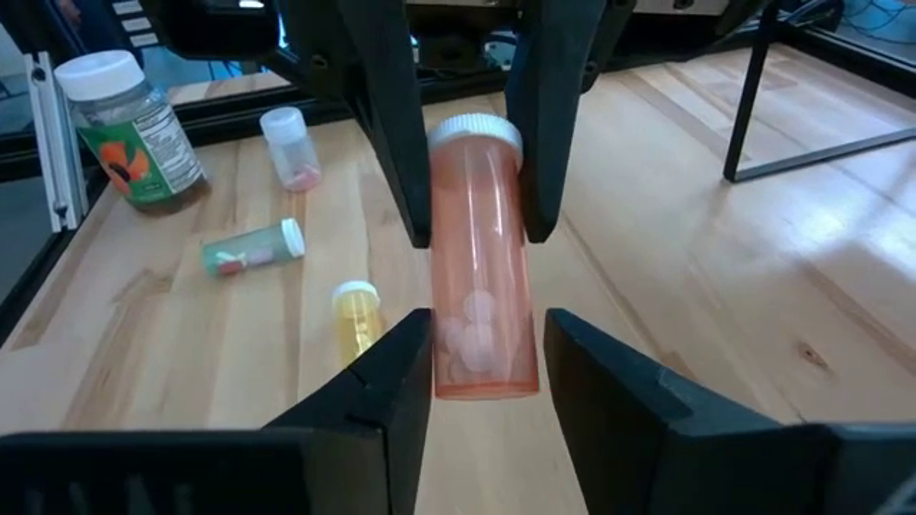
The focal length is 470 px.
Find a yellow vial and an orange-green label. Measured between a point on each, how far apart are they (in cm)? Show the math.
Yellow vial: at (361, 324), depth ≈ 26.0 cm
Orange-green label: at (140, 149), depth ≈ 34.0 cm
Difference in the image plane ≈ 21.4 cm
Depth difference = 34.0 - 26.0 = 8.0 cm
Total distance = √(difference in the image plane² + depth difference²) = √(21.4² + 8.0²) = 22.8 cm
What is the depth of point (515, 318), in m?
0.092
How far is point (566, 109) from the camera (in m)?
0.108
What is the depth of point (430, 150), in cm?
10.8
